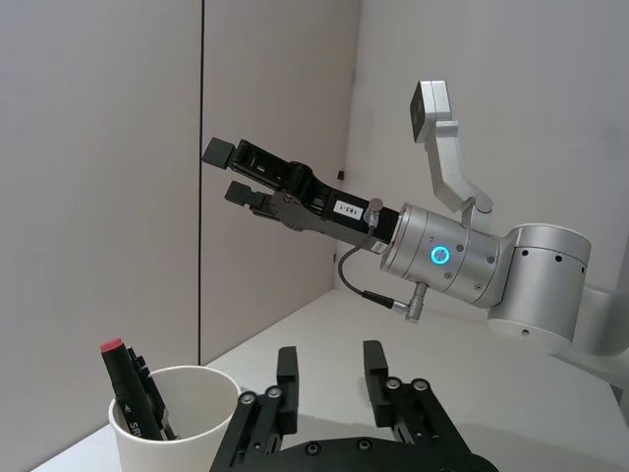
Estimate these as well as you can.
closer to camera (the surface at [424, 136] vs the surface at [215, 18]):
surface at [424, 136]
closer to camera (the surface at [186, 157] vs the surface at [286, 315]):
surface at [186, 157]
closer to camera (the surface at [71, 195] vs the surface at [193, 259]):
surface at [71, 195]
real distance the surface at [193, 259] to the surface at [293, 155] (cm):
25.7
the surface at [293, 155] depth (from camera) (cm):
64.2
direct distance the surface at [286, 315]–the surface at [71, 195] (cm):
44.8
